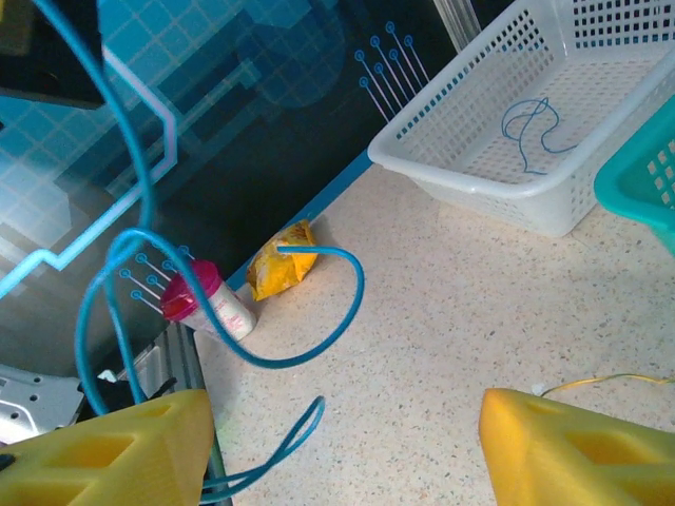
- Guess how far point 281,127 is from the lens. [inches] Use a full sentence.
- In this image, the depth of point 281,127 is roughly 27.3 inches.
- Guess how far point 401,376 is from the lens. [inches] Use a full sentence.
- In this image, the depth of point 401,376 is roughly 15.4 inches.
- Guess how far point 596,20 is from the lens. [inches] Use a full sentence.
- In this image, the depth of point 596,20 is roughly 19.8 inches.
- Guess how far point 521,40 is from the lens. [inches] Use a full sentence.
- In this image, the depth of point 521,40 is roughly 21.0 inches.
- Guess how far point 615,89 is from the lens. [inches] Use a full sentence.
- In this image, the depth of point 615,89 is roughly 18.3 inches.
